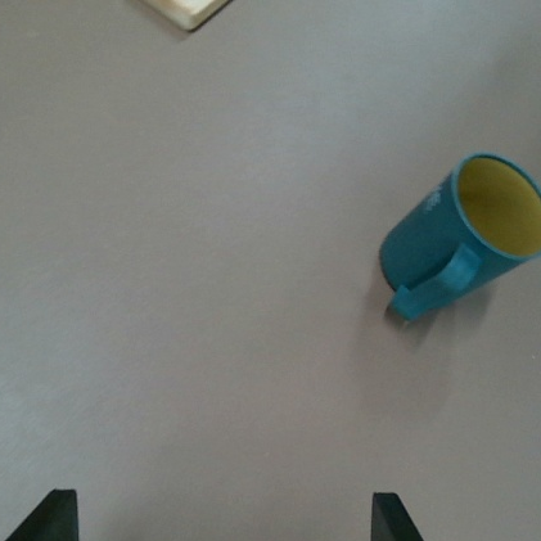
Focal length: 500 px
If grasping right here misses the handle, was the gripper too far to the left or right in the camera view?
Left.

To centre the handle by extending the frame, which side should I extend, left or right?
Right.

